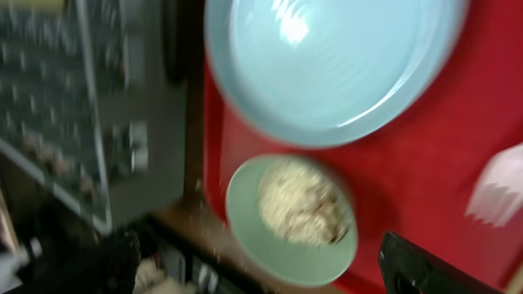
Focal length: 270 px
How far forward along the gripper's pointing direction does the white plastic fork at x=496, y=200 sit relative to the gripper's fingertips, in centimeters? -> 7.3 cm ahead.
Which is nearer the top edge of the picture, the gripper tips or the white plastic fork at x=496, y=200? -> The white plastic fork at x=496, y=200 is closer to the top edge than the gripper tips.
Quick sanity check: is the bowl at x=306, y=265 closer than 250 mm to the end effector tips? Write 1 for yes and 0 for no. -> 1
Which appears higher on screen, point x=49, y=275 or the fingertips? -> In the photo, the fingertips appear higher than point x=49, y=275.
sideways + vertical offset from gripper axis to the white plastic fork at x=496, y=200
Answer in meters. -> It's 0.158 m right and 0.034 m down in the gripper's frame.
